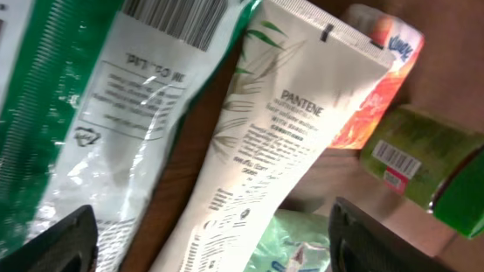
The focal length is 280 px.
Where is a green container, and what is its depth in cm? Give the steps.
Location: (424, 153)
Endpoints: (414, 201), (461, 128)
Size in the image = √((461 - 414)² + (201 - 128)²) = 87 px
Real size ≈ 6.0 cm
Distance = focal length × real size / size in the image = 280 × 6.0 / 87 = 19.3 cm
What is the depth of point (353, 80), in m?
0.135
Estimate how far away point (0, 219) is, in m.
0.102
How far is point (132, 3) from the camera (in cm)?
8.5
